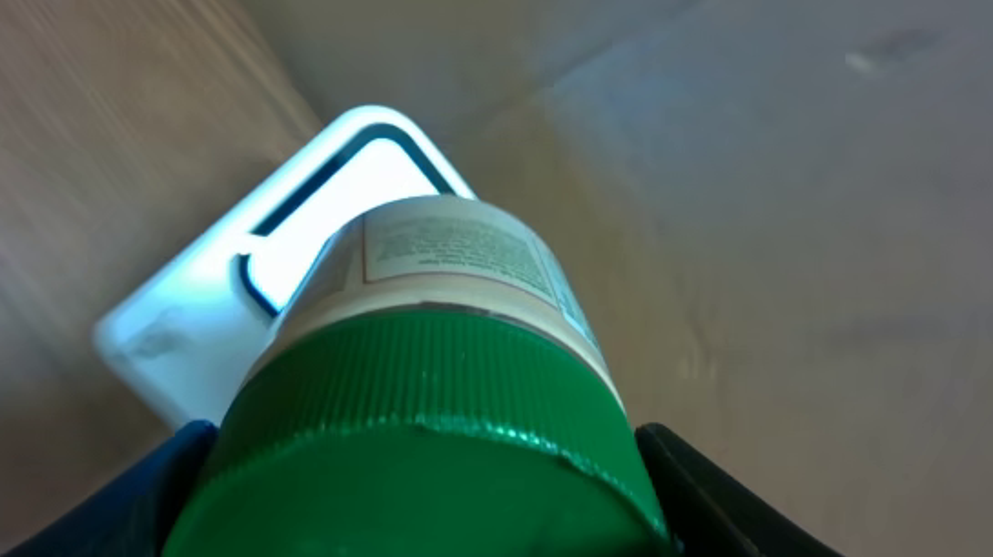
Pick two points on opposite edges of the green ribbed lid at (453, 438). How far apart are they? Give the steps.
Real size ≈ 5.3 cm
Edge pixels: (221, 438), (633, 438)
Size in the image = 633 - 221 = 412 px
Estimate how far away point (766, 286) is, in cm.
23.0
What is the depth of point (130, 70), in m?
0.252
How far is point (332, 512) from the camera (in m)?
0.068
